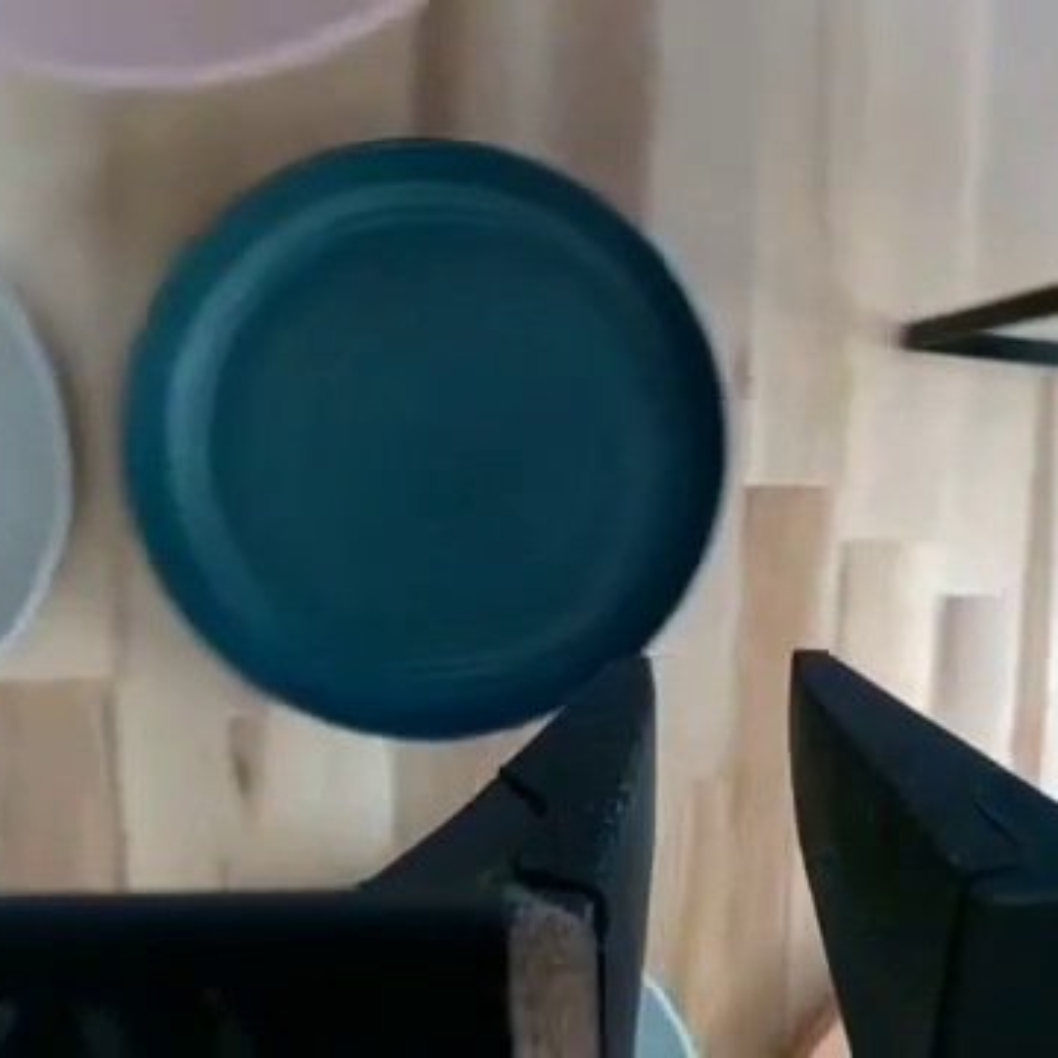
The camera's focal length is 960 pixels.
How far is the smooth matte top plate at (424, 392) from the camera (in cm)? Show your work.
True size ≈ 19.5 cm
Edge pixels: (177, 603), (666, 271)
Apparent size = √((666 − 177)² + (603 − 271)²) = 591 px
Depth = focal length × true size / apparent size = 960 × 19.5 / 591 = 31.7 cm
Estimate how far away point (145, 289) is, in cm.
31.4
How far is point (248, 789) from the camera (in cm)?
33.8
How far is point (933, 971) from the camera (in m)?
0.067
